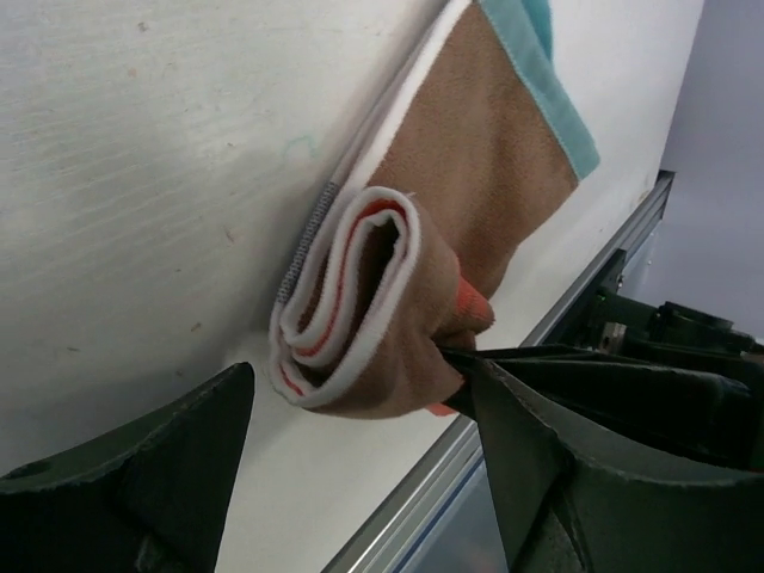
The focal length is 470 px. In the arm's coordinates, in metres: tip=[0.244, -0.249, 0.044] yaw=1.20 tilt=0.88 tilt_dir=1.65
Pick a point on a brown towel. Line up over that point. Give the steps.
Brown towel: pixel (394, 287)
Where the gripper would land: (364, 367)
Error right in the picture ≈ 0.005 m
Error up in the picture ≈ 0.029 m
Picture right, in the arm's axes = (cos(yaw), sin(yaw)) = (cos(1.20), sin(1.20)) = (0.362, 0.932)
Picture up, in the arm's axes = (-sin(yaw), cos(yaw)) = (-0.932, 0.362)
Move = error right × picture right + error up × picture up = 0.005 × (0.362, 0.932) + 0.029 × (-0.932, 0.362) = (-0.025, 0.015) m
New position = tip + move = (0.244, -0.249) + (-0.025, 0.015) = (0.219, -0.234) m
Distance to move = √((-0.025)² + 0.015²) = 0.029 m
Lined up already (within 0.02 m)? 0.029 ≥ 0.02, so no
